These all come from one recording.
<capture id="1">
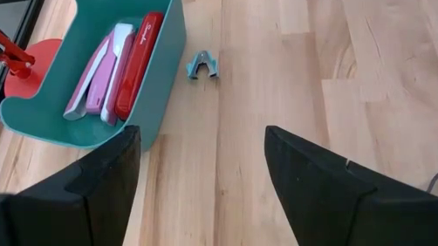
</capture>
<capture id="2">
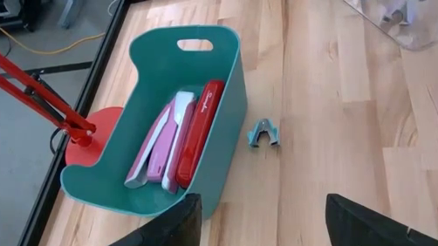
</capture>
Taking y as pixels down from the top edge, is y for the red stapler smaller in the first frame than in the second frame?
Yes
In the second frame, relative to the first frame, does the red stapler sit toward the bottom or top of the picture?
Bottom
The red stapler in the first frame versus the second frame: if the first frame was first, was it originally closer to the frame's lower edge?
No
